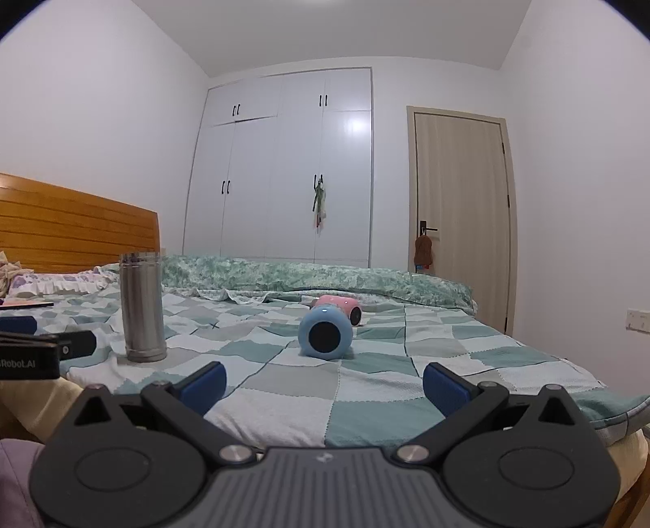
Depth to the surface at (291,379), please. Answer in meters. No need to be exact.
Approximately 0.33 m.

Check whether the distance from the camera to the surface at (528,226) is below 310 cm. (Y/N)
Y.

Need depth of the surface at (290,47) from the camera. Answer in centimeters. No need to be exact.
Approximately 215 cm.

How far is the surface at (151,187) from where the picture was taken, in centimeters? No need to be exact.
Approximately 207 cm.

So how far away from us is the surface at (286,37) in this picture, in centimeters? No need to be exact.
Approximately 201 cm.

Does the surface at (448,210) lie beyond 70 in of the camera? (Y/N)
Y.

